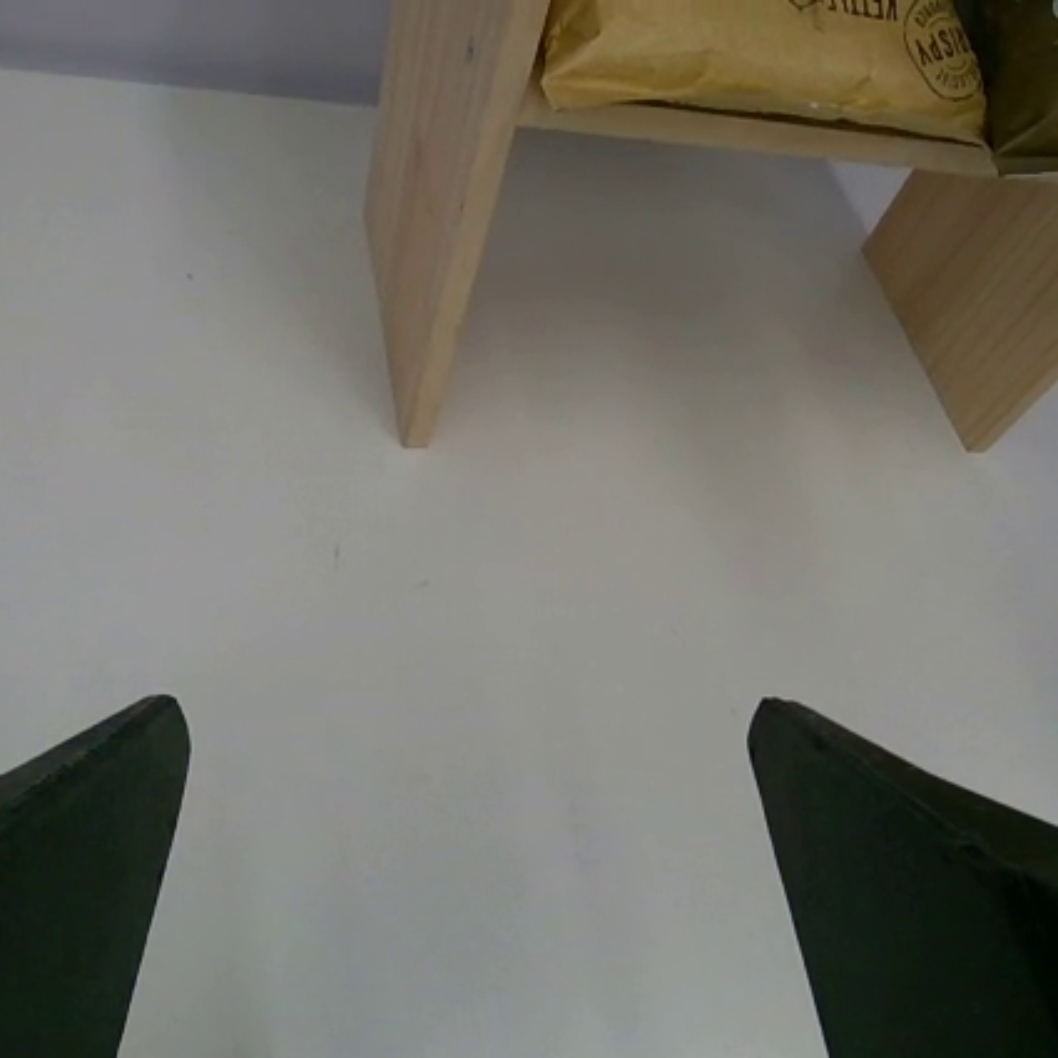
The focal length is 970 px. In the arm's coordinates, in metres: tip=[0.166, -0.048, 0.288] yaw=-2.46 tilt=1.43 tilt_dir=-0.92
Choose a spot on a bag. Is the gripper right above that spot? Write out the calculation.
Bag: at (875, 60)
Where the gripper would land: (329, 1021)
Gap right in the picture ~ 0.167 m
Gap up in the picture ~ 0.327 m
Picture right, in the arm's axes = (cos(yaw), sin(yaw)) = (cos(-2.46), sin(-2.46)) = (-0.777, -0.630)
Picture up, in the arm's axes = (-sin(yaw), cos(yaw)) = (0.630, -0.777)
Move = gap right * picture right + gap up * picture up = 0.167 * (-0.777, -0.630) + 0.327 * (0.630, -0.777) = (0.076, -0.359) m
Target = tip + move = (0.166, -0.048) + (0.076, -0.359) = (0.242, -0.407) m
Distance to move = sqrt(0.076**2 + (-0.359)**2) = 0.367 m
Lined up (within 0.02 m)? 0.367 >= 0.02, so no
